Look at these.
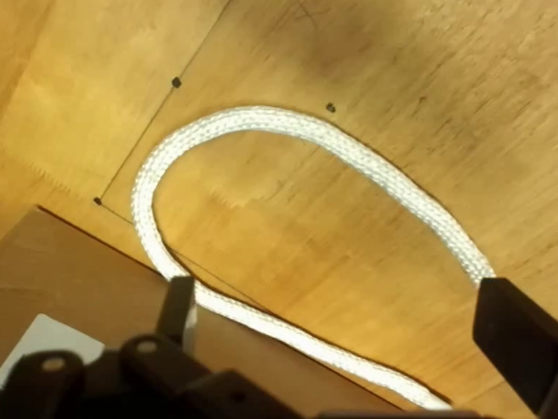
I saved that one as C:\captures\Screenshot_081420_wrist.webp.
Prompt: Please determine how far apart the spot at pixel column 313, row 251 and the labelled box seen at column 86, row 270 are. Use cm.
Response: 15

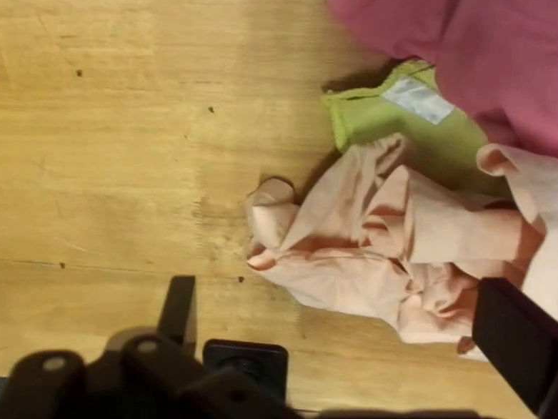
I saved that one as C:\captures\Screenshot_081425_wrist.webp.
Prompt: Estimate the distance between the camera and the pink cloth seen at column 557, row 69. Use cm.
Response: 27

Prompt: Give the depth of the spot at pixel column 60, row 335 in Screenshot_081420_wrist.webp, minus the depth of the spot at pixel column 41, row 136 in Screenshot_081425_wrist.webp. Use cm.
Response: -9

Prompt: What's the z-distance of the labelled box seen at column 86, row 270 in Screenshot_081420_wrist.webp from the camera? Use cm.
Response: 33

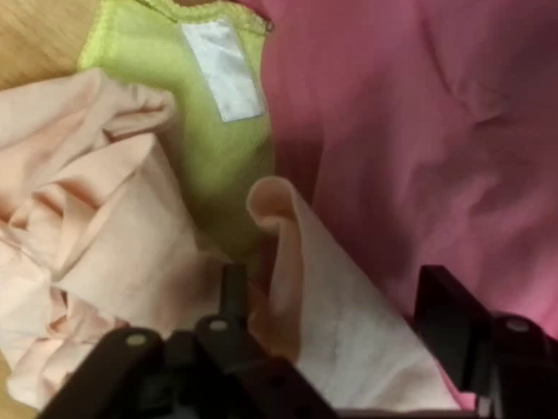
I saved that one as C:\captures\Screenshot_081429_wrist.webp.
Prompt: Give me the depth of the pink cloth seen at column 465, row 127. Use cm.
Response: 20

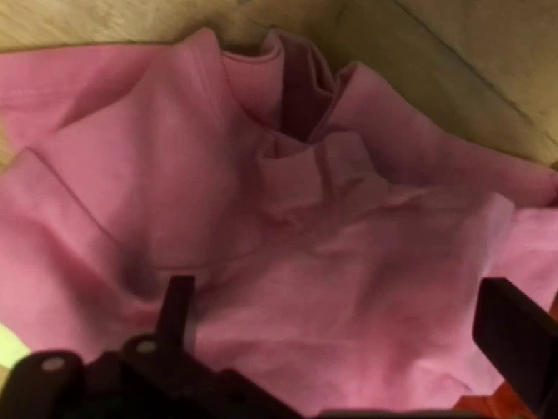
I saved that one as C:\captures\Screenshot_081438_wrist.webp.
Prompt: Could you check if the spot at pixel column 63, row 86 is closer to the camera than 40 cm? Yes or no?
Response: yes

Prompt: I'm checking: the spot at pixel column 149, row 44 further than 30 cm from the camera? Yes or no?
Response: no

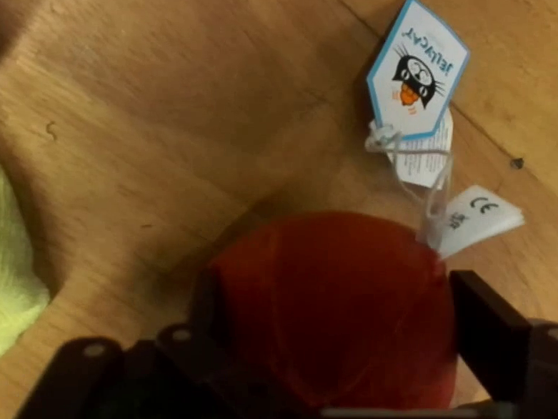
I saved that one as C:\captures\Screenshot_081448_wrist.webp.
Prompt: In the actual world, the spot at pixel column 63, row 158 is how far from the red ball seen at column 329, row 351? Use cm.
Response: 10

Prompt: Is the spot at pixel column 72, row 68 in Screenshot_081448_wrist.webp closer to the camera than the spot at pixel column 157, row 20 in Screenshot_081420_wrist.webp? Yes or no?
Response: yes

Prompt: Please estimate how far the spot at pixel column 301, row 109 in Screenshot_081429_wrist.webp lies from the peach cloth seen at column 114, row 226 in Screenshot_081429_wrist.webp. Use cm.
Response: 8

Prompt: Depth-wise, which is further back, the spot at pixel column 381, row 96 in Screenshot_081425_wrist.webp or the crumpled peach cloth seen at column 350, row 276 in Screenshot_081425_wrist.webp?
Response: crumpled peach cloth seen at column 350, row 276 in Screenshot_081425_wrist.webp

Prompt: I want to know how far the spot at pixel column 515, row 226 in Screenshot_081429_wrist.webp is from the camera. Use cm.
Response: 19

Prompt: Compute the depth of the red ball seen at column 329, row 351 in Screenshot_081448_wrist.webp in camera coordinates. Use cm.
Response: 14

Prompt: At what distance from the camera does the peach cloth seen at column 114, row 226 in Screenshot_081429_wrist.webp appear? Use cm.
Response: 16

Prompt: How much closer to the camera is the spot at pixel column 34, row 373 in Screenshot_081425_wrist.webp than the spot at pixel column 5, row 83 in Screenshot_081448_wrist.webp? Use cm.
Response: 6

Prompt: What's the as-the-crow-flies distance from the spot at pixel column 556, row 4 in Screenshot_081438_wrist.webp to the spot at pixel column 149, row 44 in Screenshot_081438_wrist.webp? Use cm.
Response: 16

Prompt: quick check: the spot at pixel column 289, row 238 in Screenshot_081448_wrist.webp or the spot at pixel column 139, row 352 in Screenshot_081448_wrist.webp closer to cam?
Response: spot at pixel column 139, row 352 in Screenshot_081448_wrist.webp

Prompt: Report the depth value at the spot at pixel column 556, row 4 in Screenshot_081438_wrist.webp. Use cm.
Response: 22

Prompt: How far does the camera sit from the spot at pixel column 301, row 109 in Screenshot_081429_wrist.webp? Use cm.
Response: 20

